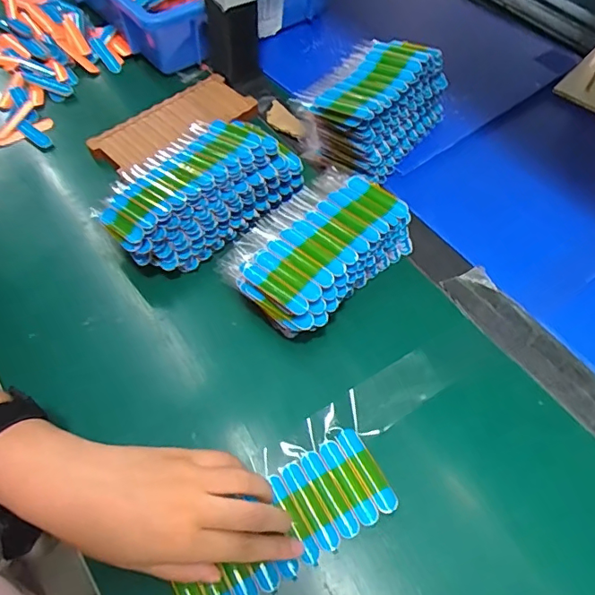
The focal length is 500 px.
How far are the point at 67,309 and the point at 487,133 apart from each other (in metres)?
0.476

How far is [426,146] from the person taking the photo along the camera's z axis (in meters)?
0.545

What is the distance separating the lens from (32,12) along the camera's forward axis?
65.4 cm

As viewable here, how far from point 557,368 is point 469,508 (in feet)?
0.472

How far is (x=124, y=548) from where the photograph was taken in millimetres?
291

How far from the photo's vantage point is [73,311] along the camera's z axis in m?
0.429

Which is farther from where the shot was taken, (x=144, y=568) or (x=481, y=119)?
(x=481, y=119)

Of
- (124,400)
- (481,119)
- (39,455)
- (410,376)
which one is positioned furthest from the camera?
(481,119)

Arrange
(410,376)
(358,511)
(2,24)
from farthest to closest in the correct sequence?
(2,24), (410,376), (358,511)

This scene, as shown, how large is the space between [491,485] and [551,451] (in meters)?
0.056

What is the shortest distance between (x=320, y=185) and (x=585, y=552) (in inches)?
13.87

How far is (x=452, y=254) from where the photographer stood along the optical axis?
1.522 ft

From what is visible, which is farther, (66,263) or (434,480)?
(66,263)

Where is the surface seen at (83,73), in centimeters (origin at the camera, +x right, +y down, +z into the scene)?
(-25.5, -26.7, 60.0)

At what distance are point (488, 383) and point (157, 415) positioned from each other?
274 mm

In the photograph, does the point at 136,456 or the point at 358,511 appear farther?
the point at 358,511

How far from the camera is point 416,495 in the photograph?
35.0cm

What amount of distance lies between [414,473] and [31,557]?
0.331m

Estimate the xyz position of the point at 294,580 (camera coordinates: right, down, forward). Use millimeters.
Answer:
(-2, 184, 327)

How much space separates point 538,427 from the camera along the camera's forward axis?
380mm

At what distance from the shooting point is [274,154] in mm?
465

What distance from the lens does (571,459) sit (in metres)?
0.370

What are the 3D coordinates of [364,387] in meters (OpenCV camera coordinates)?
(0.051, 0.069, 0.385)
